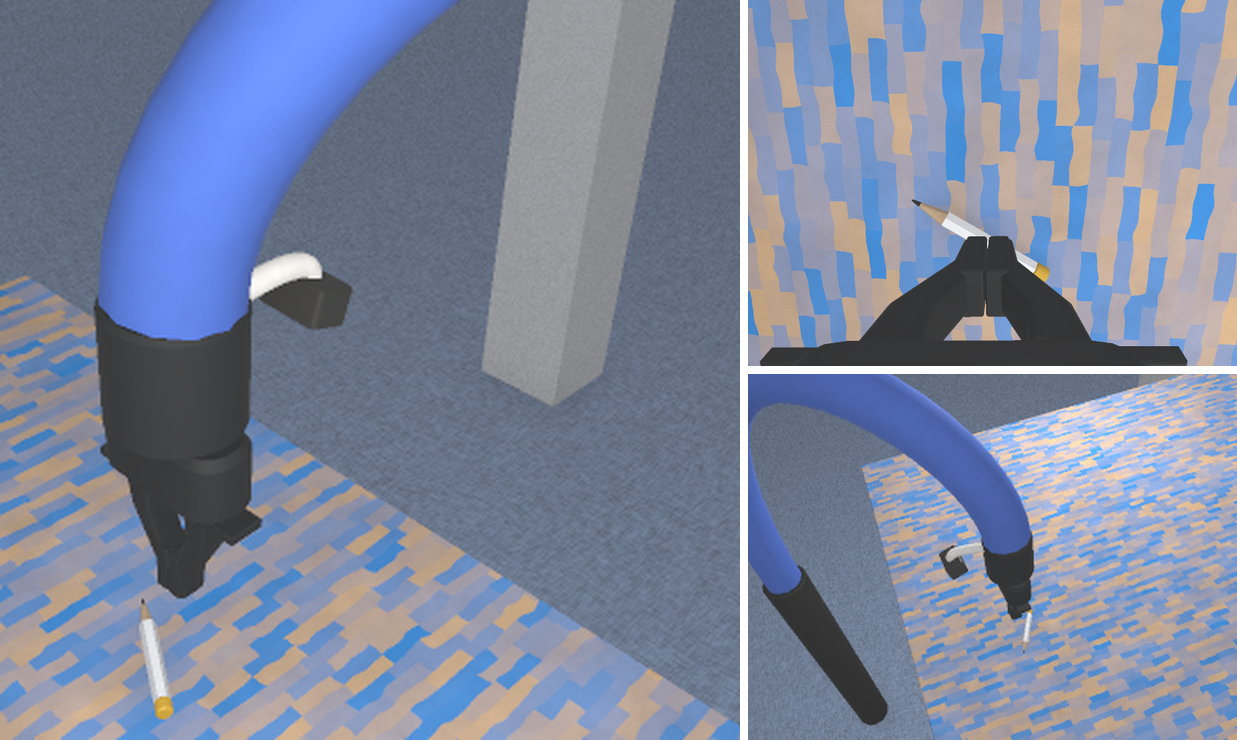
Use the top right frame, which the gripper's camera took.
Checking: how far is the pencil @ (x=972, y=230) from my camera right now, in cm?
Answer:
21.7 centimeters
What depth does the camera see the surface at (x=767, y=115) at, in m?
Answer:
0.214 meters
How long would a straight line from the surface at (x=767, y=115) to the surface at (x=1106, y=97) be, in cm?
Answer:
18.9 centimeters
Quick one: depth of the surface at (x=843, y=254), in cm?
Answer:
23.6 centimeters
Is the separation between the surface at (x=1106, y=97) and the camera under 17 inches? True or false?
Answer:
true
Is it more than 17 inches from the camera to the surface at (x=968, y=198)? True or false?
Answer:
false
